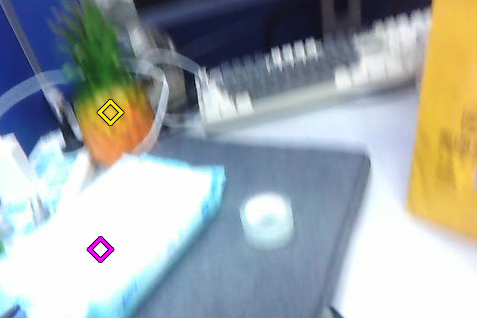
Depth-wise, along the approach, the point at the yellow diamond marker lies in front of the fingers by 391mm.
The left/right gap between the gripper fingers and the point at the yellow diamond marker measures 121mm left.
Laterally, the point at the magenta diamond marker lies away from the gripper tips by 81mm left.
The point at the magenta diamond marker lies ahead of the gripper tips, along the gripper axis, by 172mm.
